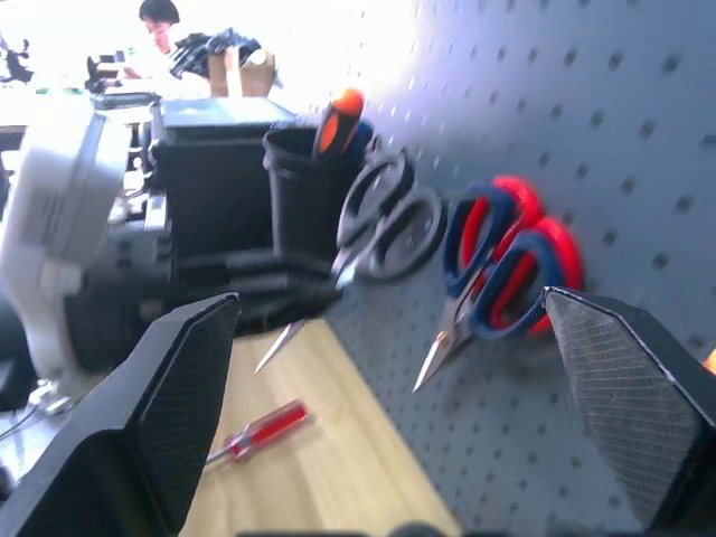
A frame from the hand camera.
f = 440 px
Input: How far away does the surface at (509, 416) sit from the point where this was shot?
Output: 284 mm
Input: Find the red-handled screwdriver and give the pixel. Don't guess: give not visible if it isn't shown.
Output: (254, 432)
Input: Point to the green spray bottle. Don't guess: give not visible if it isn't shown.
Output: not visible
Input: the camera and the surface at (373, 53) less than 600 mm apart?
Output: yes
